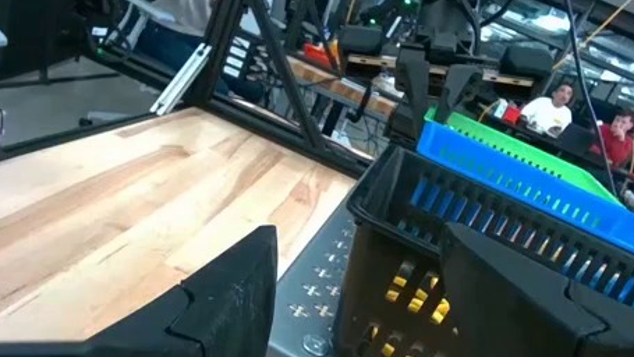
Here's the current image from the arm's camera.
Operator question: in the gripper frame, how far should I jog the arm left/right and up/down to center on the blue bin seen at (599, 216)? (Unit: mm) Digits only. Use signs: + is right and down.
(172, 76)

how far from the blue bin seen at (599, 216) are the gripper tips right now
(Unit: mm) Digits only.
257

